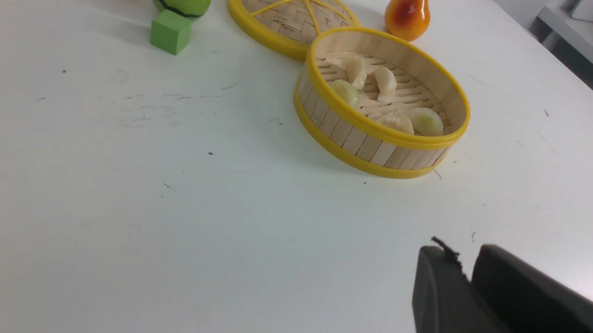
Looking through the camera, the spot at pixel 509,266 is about 101 mm away.
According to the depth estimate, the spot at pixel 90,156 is 387 mm from the camera.
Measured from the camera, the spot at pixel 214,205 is 396 mm away.
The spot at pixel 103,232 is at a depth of 343 mm.
